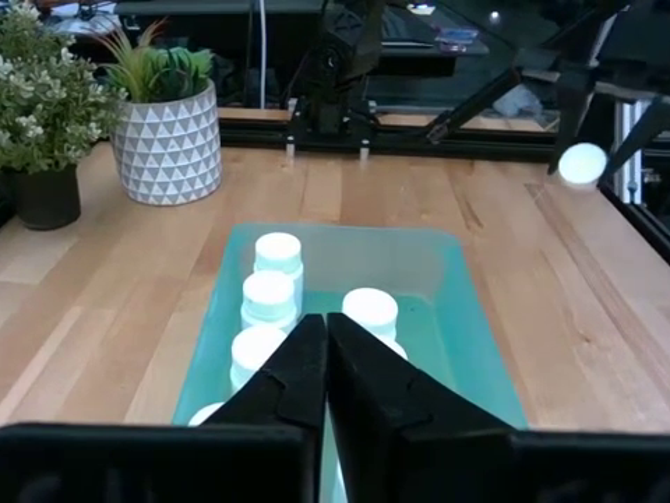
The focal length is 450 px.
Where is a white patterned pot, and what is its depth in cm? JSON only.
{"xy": [168, 144], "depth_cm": 50.9}
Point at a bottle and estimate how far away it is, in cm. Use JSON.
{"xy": [267, 308], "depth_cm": 31.2}
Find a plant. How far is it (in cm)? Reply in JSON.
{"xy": [9, 104], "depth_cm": 39.2}
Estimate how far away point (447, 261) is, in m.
0.376
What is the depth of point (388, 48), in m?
0.967
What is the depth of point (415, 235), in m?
0.382
